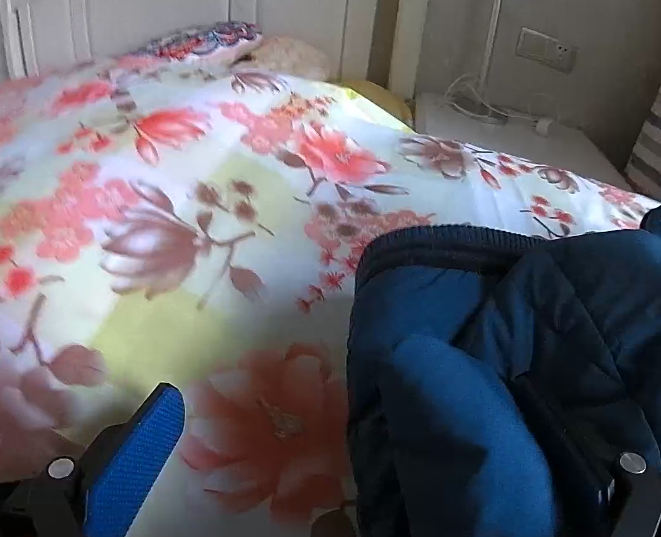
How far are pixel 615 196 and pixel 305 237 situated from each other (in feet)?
1.132

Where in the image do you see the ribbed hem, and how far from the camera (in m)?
[439, 239], 0.144 m

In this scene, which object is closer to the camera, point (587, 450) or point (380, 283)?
point (587, 450)

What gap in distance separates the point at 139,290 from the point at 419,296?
0.377 ft

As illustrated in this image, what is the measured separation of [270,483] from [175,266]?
10.3 cm

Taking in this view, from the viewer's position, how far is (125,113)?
23.1 centimetres

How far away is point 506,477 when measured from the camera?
64mm

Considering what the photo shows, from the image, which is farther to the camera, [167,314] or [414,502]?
[167,314]

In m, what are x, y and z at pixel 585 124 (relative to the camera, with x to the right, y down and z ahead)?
(0.734, -0.425, 0.893)

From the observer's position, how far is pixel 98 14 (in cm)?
86.4

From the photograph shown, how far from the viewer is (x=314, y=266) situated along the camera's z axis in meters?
0.208

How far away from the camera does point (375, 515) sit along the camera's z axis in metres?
0.084

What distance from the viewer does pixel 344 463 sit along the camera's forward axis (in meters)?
0.134

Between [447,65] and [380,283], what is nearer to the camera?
[380,283]

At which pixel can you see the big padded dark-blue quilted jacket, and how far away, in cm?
(564,365), 10.9 cm

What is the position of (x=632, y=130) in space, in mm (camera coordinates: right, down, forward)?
(902, -426, 850)

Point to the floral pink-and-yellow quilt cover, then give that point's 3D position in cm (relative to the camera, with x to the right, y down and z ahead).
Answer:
[156, 214], at (-8.8, -2.7, 18.1)

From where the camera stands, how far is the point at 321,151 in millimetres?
290

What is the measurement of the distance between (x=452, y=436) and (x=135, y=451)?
7.6cm

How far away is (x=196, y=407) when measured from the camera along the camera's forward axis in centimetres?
13.5
